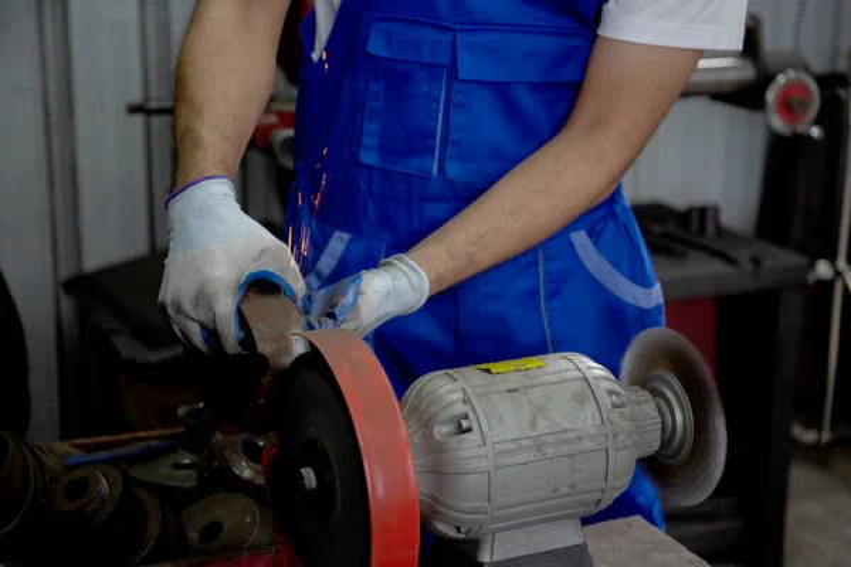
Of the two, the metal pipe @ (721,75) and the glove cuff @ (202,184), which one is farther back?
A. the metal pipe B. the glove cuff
A
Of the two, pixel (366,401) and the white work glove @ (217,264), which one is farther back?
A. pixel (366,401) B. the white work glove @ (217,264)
B
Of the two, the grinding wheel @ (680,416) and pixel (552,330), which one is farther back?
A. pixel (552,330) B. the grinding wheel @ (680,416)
A
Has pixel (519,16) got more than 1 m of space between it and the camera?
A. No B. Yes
B
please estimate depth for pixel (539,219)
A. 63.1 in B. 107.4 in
A
